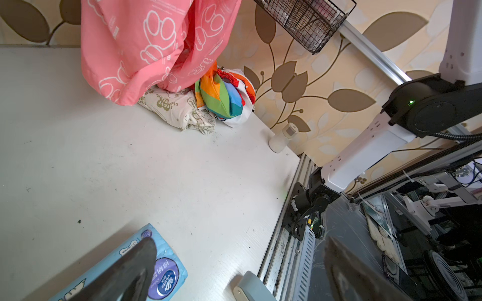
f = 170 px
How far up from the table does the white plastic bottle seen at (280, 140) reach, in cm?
11.2

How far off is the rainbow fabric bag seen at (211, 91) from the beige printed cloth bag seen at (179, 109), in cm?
9.8

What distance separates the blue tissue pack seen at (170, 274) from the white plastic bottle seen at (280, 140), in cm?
50.4

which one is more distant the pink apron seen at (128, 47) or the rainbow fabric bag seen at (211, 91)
rainbow fabric bag

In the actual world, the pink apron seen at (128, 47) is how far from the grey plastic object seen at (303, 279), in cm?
55.5

